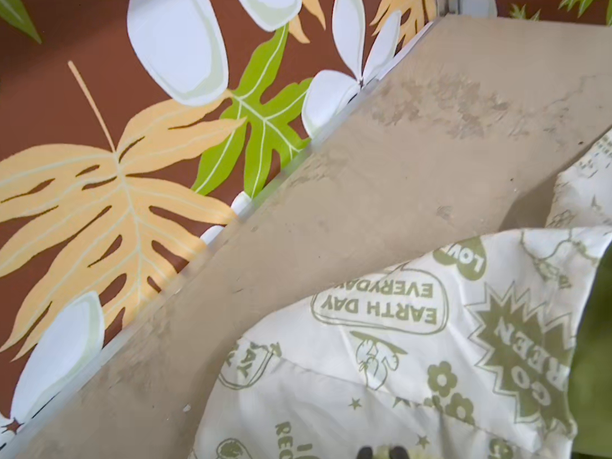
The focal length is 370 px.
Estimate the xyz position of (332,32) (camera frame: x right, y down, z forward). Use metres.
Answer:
(0.037, -0.221, 0.472)

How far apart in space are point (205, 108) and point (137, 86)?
60 mm

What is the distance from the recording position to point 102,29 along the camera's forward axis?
322mm

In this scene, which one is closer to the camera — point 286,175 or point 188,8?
point 188,8

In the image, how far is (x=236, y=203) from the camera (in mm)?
447

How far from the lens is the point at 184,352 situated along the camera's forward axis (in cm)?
32.4

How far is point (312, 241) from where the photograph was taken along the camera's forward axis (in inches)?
13.84

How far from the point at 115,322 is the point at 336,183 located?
0.245m

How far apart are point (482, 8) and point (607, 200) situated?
17.95 inches

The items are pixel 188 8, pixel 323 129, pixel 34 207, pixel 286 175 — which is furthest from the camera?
pixel 323 129

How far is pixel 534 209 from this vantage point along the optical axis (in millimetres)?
284

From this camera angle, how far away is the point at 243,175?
1.454 feet

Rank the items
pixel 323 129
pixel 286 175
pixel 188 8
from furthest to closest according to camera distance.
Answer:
pixel 323 129, pixel 286 175, pixel 188 8

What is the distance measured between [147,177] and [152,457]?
0.717 ft

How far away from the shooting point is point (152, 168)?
1.231 ft

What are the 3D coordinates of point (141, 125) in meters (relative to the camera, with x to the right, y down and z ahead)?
(-0.134, -0.080, 0.358)

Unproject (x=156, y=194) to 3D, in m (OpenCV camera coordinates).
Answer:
(-0.133, -0.028, 0.384)

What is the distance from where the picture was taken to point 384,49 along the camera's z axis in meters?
0.545

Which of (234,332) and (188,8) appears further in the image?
(188,8)

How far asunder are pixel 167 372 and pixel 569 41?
548mm

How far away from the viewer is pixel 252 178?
0.453 metres

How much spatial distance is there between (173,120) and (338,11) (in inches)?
9.40

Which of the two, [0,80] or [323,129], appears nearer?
[0,80]
